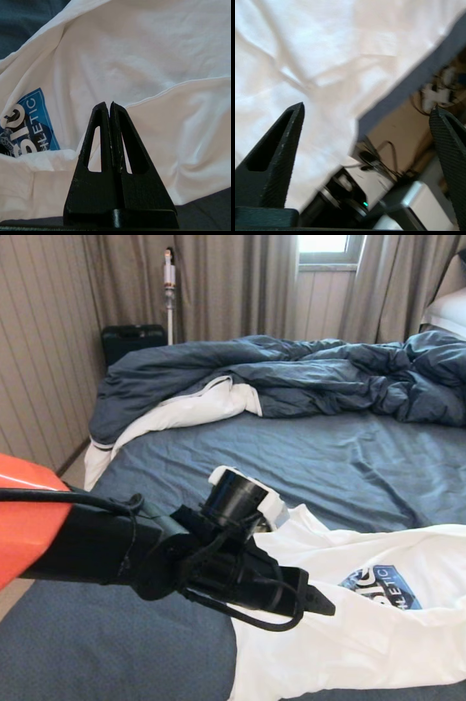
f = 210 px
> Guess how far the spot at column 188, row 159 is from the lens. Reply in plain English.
About 22.4 cm.
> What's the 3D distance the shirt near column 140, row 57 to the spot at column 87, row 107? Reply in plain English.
I get 8.9 cm.
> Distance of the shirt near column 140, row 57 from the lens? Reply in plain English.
Around 24.5 cm.
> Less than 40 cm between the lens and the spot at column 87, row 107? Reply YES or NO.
YES
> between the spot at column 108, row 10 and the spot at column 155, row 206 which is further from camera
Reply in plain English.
I think the spot at column 108, row 10.
